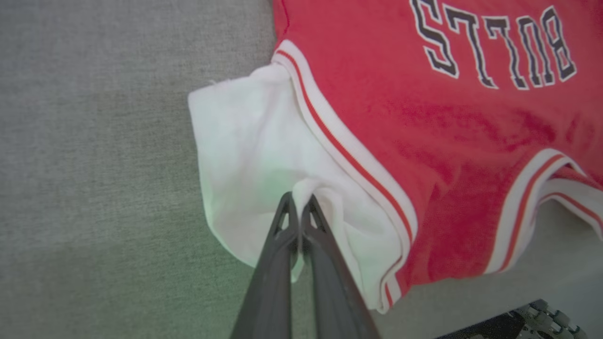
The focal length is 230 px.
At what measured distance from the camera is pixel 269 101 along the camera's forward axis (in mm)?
114

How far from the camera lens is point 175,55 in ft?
0.40

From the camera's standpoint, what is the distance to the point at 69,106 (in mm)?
111

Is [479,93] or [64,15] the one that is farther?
[479,93]

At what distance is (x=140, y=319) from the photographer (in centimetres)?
10.8

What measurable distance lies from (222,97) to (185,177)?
0.04 meters

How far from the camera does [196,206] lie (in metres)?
0.12

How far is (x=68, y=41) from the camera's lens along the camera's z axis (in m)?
0.11

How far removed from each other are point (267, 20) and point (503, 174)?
0.17 meters

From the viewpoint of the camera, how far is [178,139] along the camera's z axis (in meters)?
0.12

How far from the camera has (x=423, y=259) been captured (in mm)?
127

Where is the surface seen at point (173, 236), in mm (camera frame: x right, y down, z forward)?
(-62, 36, 113)

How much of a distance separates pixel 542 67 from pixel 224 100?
0.720 ft

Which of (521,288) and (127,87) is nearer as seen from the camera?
(127,87)

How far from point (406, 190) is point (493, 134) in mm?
73

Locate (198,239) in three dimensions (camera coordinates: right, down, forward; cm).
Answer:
(-5.0, 3.8, 11.5)

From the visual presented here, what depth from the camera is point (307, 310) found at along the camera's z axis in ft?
0.40

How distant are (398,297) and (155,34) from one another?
0.628 ft

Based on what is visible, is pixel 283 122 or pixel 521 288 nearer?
pixel 283 122

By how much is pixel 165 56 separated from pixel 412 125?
0.14 metres

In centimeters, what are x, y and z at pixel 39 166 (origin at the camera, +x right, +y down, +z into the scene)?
(-12.7, 0.2, 10.6)
